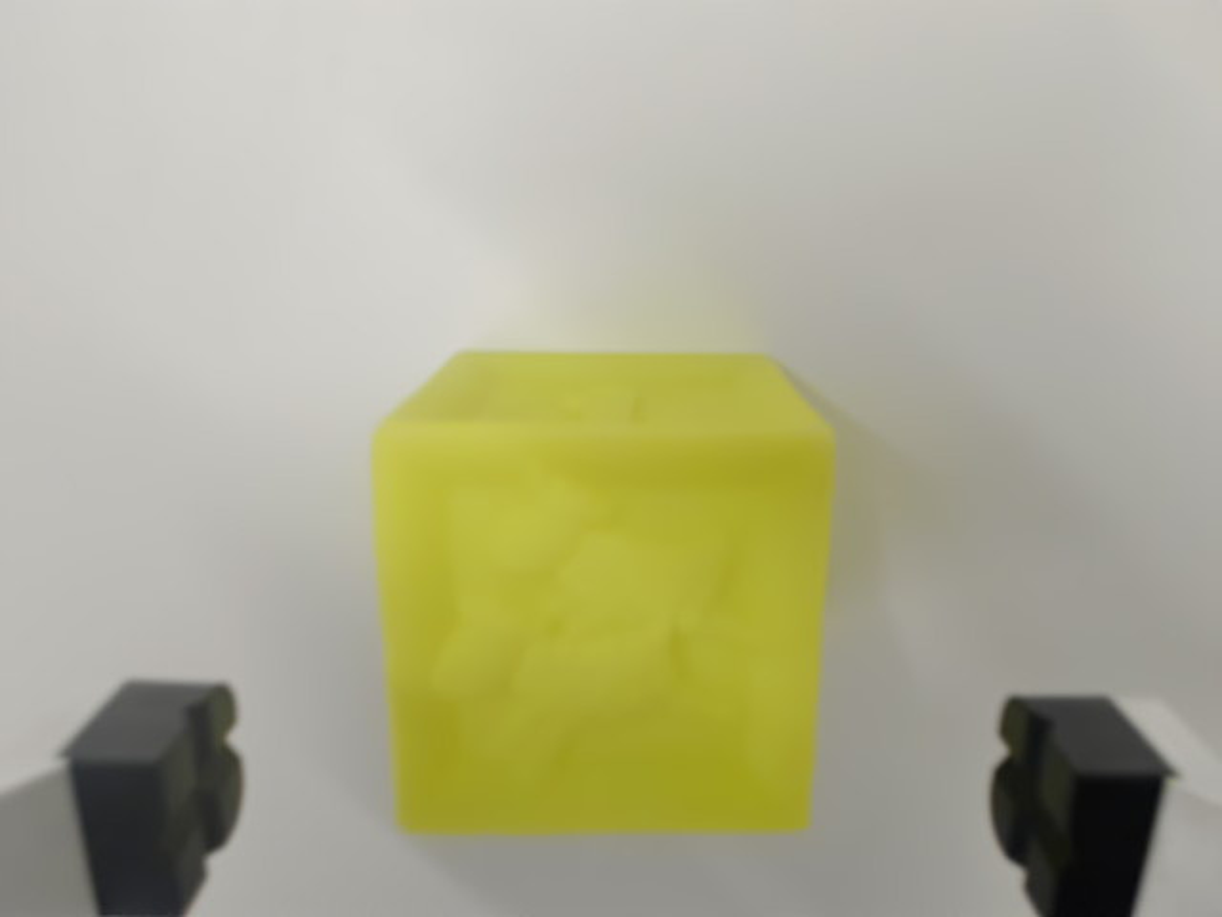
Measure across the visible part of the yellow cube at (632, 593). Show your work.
True span ≈ 5.4 cm
Endpoints: (382, 593), (821, 593)
Span in the image = 821 - 382 = 439 px
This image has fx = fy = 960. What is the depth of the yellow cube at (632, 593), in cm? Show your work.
Depth = focal length × true span / span in the image = 960 × 5.4 / 439 = 11.8 cm
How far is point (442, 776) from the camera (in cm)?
12.5
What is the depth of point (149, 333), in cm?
16.1
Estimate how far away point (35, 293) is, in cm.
15.9
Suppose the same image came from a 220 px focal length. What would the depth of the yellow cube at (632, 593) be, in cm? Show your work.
Depth = focal length × true span / span in the image = 220 × 5.4 / 439 = 2.7 cm
